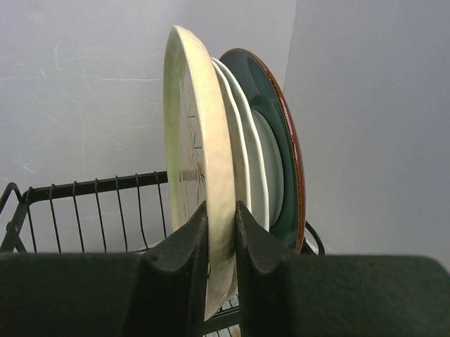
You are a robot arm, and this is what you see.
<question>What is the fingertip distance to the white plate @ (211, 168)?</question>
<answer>34 mm</answer>
